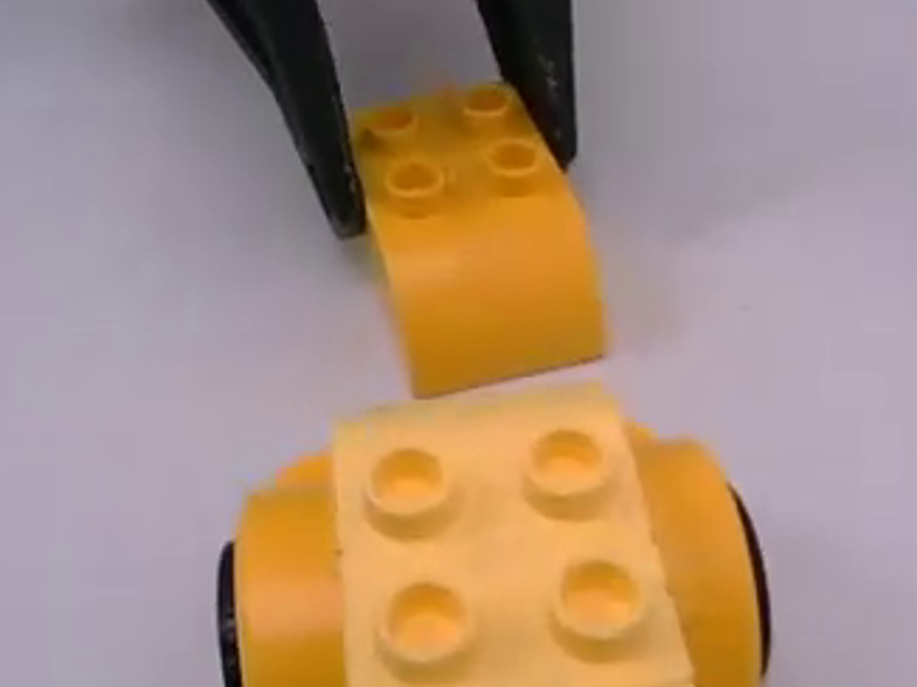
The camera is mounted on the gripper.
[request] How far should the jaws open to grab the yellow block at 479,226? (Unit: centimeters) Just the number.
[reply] 3.2
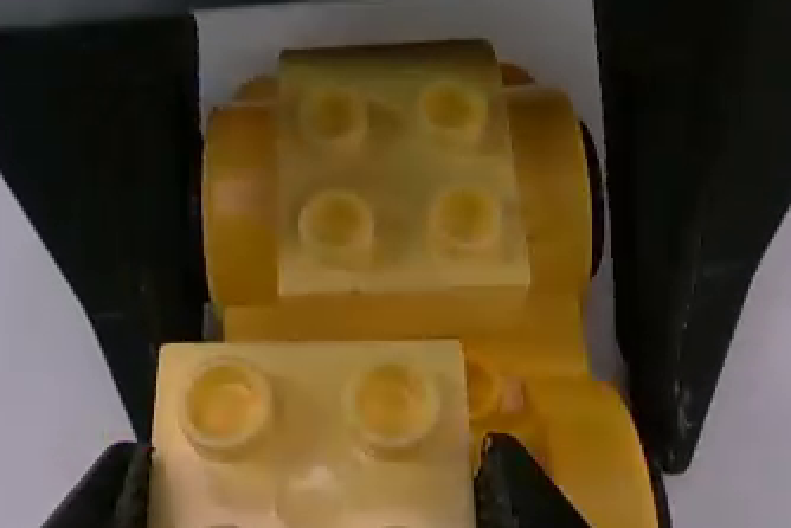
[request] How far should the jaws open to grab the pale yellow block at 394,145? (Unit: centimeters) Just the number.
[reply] 3.1
